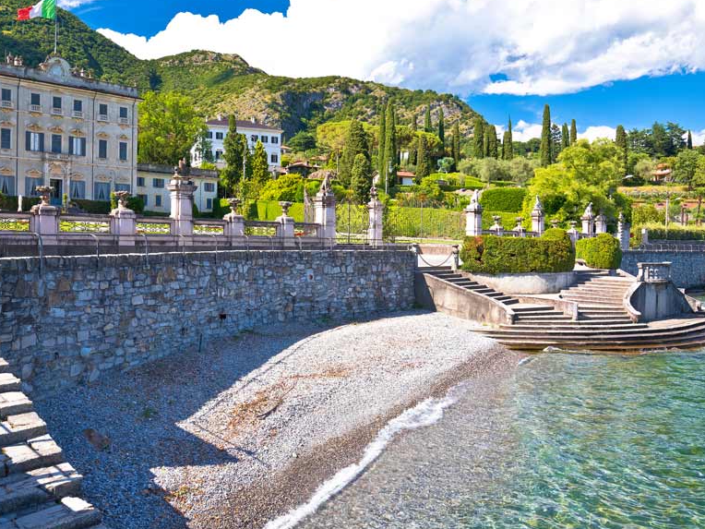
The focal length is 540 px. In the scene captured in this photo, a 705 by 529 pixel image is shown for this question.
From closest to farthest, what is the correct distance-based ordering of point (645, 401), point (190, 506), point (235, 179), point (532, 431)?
point (190, 506) → point (532, 431) → point (645, 401) → point (235, 179)

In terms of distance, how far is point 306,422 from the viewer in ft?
38.7

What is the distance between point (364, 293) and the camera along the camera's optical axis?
23.1 meters

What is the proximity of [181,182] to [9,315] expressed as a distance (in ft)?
39.7

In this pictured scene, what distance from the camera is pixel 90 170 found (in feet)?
160

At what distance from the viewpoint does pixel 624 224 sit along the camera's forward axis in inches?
1854

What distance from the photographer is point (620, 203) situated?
59076 millimetres

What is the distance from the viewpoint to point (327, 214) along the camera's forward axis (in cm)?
2732

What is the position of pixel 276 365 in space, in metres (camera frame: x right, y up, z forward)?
(-2.13, -2.75, 15.00)

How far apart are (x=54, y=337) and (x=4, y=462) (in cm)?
441

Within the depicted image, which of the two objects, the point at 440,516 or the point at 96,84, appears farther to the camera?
the point at 96,84

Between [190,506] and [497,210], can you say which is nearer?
[190,506]

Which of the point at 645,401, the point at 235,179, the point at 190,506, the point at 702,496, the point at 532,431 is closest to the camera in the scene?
the point at 190,506

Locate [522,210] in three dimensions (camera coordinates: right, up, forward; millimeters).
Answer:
(16195, 5332, 53855)

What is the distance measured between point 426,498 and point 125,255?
8.16 meters

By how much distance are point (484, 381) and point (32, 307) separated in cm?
1188

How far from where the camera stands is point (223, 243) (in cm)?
2125

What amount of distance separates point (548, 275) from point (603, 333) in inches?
205

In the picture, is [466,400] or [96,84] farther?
[96,84]

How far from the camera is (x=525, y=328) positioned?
22.2 m

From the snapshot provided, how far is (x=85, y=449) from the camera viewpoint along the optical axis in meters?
8.99

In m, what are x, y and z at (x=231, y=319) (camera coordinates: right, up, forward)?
(-3.82, -1.71, 16.82)

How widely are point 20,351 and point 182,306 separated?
512 centimetres
